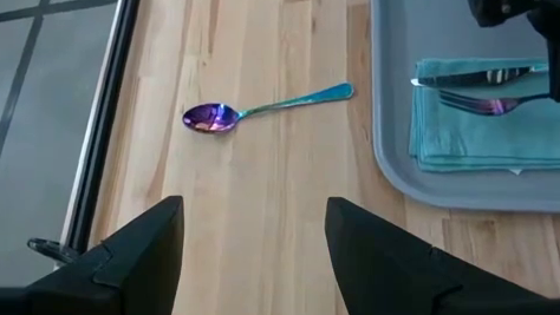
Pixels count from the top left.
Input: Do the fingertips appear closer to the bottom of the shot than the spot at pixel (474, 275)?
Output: No.
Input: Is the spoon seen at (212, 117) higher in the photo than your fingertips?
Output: Yes.
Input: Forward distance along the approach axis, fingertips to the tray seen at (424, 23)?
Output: 36.6 cm in the pointing direction.
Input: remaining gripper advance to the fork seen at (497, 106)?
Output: Around 27.0 cm to go.
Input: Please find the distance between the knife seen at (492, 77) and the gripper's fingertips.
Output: Looks like 39.0 cm.
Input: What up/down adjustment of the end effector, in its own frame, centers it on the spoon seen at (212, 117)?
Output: You'd move 6.7 cm down.
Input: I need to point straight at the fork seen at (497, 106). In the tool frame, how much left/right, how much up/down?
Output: The gripper should go 25.7 cm right and 3.2 cm down.
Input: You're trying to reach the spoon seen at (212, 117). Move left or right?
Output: The answer is left.
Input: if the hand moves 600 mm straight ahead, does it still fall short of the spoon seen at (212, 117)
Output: no
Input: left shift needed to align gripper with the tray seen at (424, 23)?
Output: no
